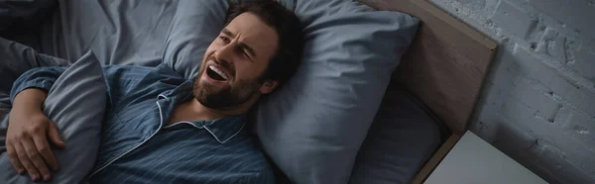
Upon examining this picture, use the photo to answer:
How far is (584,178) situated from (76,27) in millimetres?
1408

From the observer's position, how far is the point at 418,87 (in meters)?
1.29

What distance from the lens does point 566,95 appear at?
1.06 meters

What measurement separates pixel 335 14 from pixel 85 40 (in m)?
0.75

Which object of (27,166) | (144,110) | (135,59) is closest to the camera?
(27,166)

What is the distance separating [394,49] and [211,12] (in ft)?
1.76

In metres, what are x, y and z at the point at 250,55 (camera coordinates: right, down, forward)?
(-0.11, -0.08, 1.18)

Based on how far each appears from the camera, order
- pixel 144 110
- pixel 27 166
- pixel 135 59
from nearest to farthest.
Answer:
pixel 27 166 < pixel 144 110 < pixel 135 59

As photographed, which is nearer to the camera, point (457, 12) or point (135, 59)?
point (457, 12)

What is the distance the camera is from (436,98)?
1.27m

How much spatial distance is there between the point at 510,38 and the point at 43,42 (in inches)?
50.0

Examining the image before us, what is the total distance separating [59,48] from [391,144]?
0.99 m

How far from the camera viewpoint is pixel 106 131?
3.82 ft

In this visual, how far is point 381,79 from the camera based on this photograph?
3.85 ft

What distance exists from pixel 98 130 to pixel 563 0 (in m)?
0.99

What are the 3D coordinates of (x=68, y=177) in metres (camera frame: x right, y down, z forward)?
(-0.46, 0.17, 1.02)

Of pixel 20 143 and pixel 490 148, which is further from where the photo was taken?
pixel 490 148

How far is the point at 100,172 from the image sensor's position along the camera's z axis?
1101 millimetres

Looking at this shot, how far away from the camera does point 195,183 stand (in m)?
1.08

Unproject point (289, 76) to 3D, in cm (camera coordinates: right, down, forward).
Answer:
(-2, -4, 124)

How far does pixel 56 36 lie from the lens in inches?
58.2

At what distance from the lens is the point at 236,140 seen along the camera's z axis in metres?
1.19

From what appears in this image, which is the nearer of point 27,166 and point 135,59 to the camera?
point 27,166
